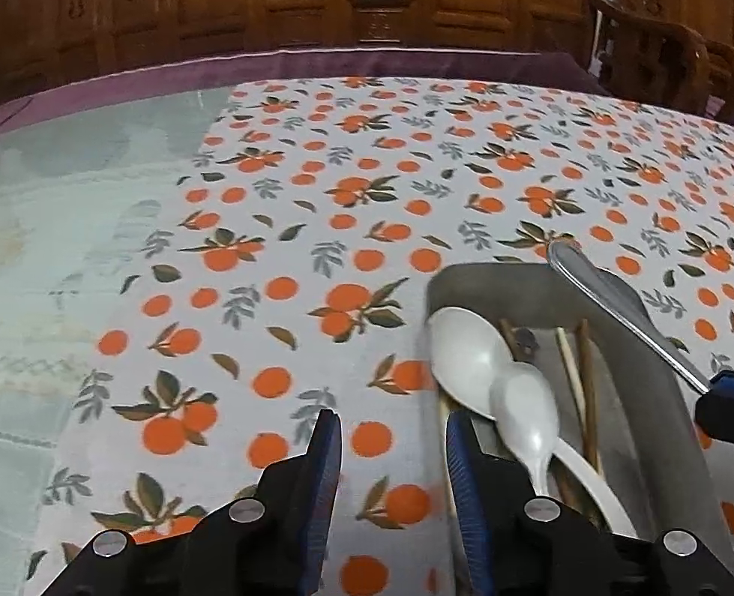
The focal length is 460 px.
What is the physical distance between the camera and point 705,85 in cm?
60.4

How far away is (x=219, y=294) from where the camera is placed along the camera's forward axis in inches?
11.88

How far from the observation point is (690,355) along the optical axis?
0.258 m

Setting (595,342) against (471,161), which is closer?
(595,342)

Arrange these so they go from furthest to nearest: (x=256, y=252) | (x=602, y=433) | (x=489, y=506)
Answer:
1. (x=256, y=252)
2. (x=602, y=433)
3. (x=489, y=506)

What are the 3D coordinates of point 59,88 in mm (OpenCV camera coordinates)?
(-956, -644, 1081)

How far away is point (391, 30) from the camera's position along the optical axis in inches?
42.44

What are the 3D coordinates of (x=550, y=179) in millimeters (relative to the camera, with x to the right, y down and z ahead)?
(174, -114, 406)

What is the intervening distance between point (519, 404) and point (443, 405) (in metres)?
0.044

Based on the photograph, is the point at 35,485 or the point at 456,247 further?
the point at 456,247

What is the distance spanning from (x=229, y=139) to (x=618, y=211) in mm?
399

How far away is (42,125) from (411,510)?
77.4 centimetres

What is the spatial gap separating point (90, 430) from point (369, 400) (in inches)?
6.52

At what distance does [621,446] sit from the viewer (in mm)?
215

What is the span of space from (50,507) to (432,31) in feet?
4.120

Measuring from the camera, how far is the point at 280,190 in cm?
39.0

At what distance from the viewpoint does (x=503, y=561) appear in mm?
69

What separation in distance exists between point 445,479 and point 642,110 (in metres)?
0.650

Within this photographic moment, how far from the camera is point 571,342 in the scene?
0.867 ft

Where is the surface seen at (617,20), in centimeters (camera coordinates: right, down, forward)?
(59.0, -67.8, 84.3)

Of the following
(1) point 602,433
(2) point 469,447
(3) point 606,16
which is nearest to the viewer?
(2) point 469,447

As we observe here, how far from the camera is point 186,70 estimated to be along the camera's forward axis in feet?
3.330
